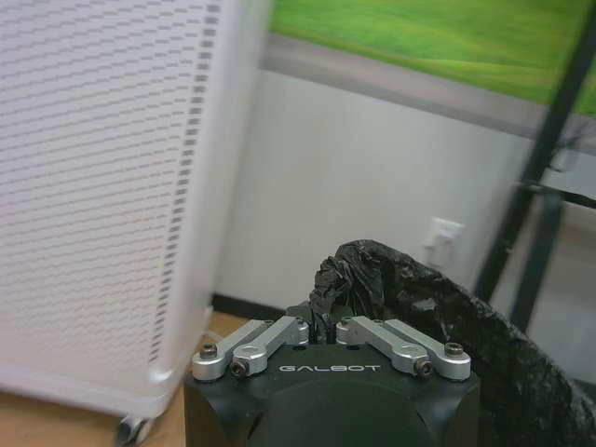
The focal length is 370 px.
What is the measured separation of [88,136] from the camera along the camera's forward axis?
0.448 metres

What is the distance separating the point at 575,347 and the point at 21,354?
4.527 ft

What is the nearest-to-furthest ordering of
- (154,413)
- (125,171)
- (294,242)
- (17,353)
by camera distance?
(125,171) → (17,353) → (154,413) → (294,242)

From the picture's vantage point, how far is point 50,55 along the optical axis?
0.424 m

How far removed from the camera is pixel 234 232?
971mm

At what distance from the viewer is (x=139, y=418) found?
1.833ft

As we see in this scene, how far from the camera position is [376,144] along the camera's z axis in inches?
36.64

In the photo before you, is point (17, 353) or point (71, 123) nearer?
point (71, 123)

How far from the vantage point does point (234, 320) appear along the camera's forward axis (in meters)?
0.976

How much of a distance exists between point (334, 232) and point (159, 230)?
585mm

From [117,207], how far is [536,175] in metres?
0.754

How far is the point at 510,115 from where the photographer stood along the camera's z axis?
735 millimetres

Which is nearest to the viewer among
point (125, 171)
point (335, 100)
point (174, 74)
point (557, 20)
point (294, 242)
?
point (174, 74)

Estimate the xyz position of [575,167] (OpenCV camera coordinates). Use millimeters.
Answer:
(654, -146, 861)

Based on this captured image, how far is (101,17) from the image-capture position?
41.9cm

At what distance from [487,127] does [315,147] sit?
0.396 meters

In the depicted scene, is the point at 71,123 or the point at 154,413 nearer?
the point at 71,123

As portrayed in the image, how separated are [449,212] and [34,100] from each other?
0.859 metres

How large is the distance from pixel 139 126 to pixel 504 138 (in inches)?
27.77

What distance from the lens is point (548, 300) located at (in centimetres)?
106.3

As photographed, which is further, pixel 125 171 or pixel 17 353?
pixel 17 353

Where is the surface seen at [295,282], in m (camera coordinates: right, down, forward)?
(-0.010, 0.148, 1.012)

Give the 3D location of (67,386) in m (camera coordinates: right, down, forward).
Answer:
(-0.333, 0.226, 0.523)
